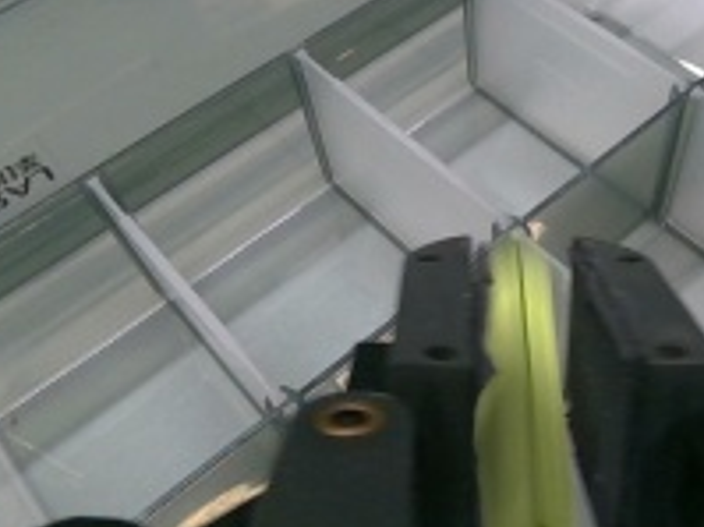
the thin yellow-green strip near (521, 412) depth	8.8 centimeters
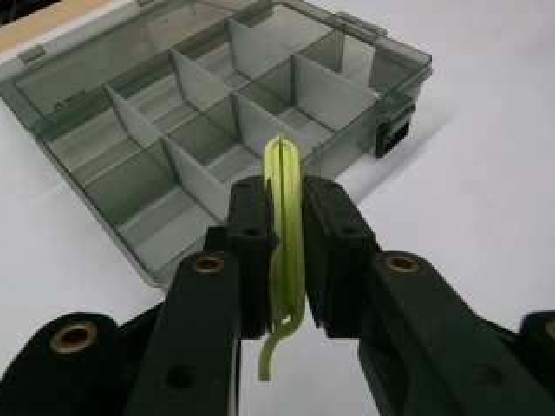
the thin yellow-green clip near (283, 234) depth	9.5 centimeters
